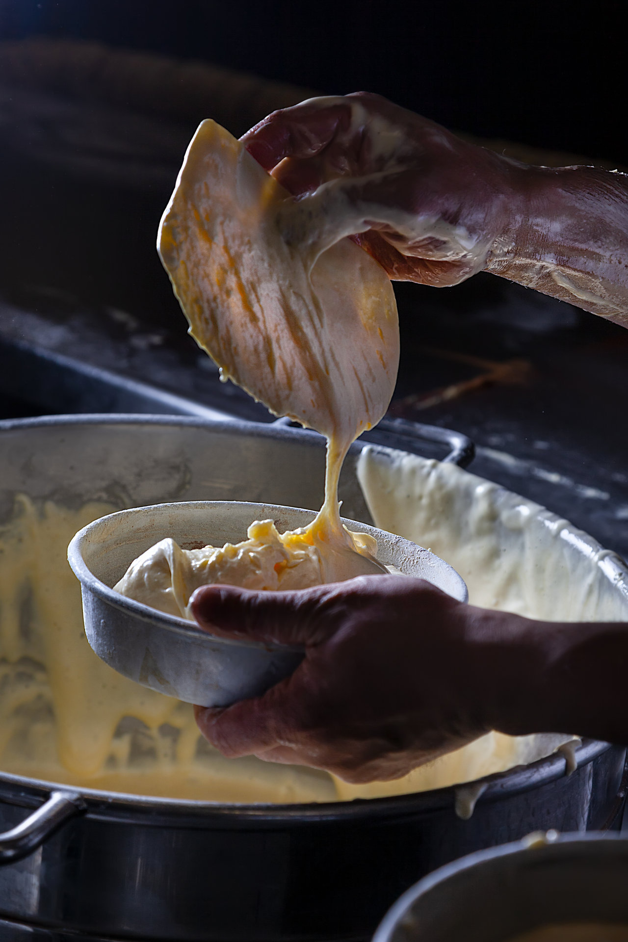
Depth to the pot handle at pixel (411,436), please. In mm, please. Answer: 989 millimeters
Distance between the metal bowl at pixel (181,639) and the pot handle at pixel (411,436) please
In mm, please. Answer: 360 millimeters
So how long's the metal bowl at pixel (181,639) (mm)? Answer: 184 millimeters
How far does the pot handle at pixel (411,436) extend at its longest (mm)? Answer: 134 millimeters
Can you tell how far the metal bowl at pixel (181,639) is from the camera (mm)? Answer: 669 millimeters
